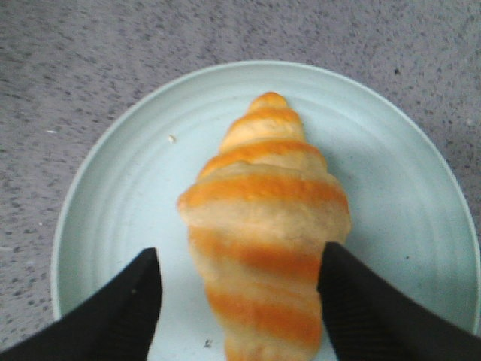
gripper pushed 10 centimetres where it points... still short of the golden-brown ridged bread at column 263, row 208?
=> No.
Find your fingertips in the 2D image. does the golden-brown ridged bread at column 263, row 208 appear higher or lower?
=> Higher.
